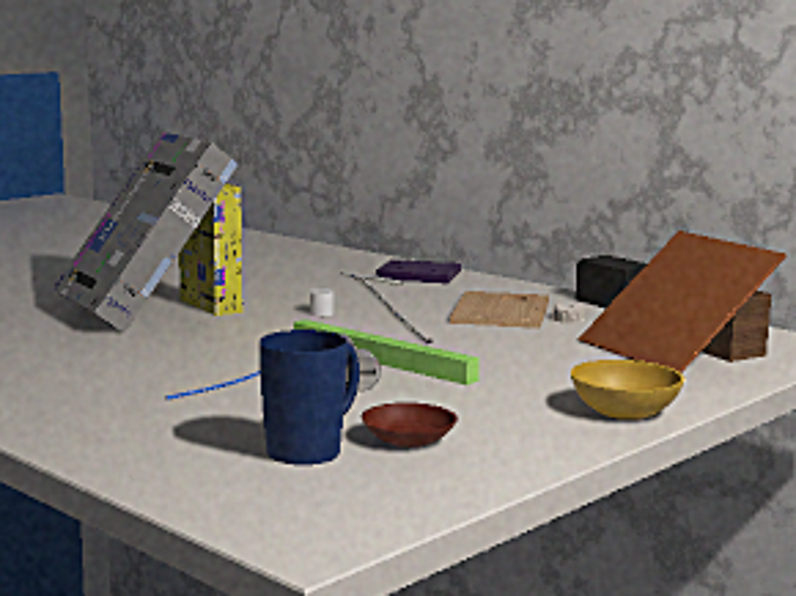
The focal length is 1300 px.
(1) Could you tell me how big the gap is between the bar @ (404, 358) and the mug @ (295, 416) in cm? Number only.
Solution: 17
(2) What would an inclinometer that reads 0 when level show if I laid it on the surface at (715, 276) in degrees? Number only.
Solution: 39
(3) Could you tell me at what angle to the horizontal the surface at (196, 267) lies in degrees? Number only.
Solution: 90
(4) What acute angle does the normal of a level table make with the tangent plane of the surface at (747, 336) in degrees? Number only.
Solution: 0
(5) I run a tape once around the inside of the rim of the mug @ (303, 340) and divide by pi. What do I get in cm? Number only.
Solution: 7
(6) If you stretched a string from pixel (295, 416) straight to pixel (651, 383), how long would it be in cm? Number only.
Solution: 37
